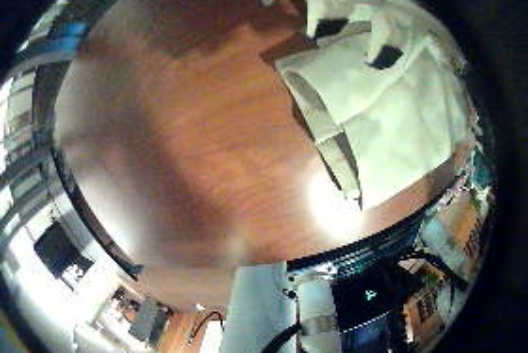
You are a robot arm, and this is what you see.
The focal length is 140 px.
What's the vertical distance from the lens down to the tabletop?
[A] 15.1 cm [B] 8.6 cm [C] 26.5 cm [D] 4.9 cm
A
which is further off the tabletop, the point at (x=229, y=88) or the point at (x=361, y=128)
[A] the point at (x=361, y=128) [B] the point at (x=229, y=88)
A
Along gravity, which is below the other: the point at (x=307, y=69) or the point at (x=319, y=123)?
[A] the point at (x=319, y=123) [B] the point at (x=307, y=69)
A
